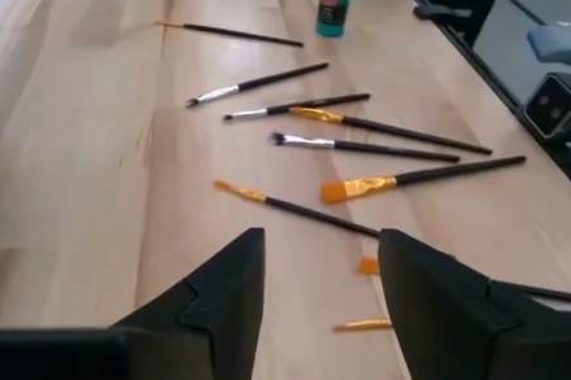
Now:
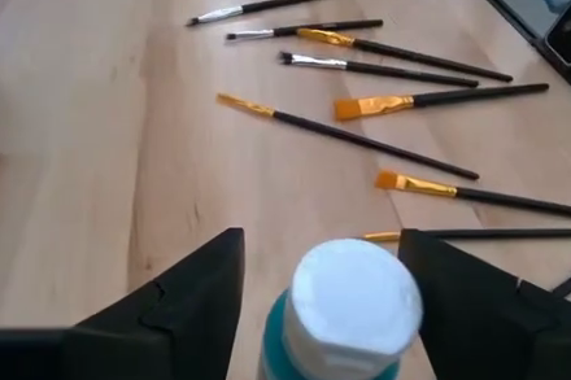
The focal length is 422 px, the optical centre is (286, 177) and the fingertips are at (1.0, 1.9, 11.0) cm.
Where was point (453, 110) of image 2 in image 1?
[435, 188]
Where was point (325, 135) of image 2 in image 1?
[313, 220]
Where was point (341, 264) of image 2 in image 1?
out of view
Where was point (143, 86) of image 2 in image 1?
[146, 174]
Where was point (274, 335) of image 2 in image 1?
out of view
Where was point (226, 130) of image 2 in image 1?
[221, 218]
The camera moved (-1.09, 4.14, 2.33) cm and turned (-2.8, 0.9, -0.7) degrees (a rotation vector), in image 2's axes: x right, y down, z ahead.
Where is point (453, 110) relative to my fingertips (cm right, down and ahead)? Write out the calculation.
Match in image 1: (435, 188)
Lens distortion: small
With the camera's turn undone = (435, 188) rotated by (2.8, -0.9, 0.7) degrees = (428, 169)
Parallax in y = 169 − 110 = 59 px
Pixels from centre = 169 − 177 = -8 px
Depth = (focal length × move down − pixels from centre × move ahead) ÷ parallax = (422 × 4.14 − (-8) × 2.33) ÷ 59 = (1747.08 − (-18.64)) ÷ 59 = 1765.72 ÷ 59 = 29.9 cm
Right of the camera = (x − centre x) × depth ÷ focal length = (453 − 286) × 29.9 ÷ 422 = 11.8 cm
Down from the camera = (y − centre y) × depth ÷ focal length = (110 − 177) × 29.9 ÷ 422 = -4.7 cm
Offset = (right, down, depth) − fingertips = (11.8, -4.7, 29.9) − (1.0, 1.9, 11.0) = (10.8, -6.6, 18.9) cm
Between the fingers? no
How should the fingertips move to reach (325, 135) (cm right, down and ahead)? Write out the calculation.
Match in image 1: (313, 220)
Lens distortion: small
With the camera's turn undone = (313, 220) rotated by (2.8, -0.9, 0.7) degrees = (306, 200)
Parallax in y = 200 − 135 = 65 px
Pixels from centre = 200 − 177 = 23 px
Depth = (focal length × move down − pixels from centre × move ahead) ÷ parallax = (422 × 4.14 − 23 × 2.33) ÷ 65 = (1747.08 − 53.59) ÷ 65 = 1693.49 ÷ 65 = 26.1 cm
Right of the camera = (x − centre x) × depth ÷ focal length = (325 − 286) × 26.1 ÷ 422 = 2.4 cm
Down from the camera = (y − centre y) × depth ÷ focal length = (135 − 177) × 26.1 ÷ 422 = -2.6 cm
Offset = (right, down, depth) − fingertips = (2.4, -2.6, 26.1) − (1.0, 1.9, 11.0) = (1.4, -4.5, 15.1) cm
Between the fingers? no
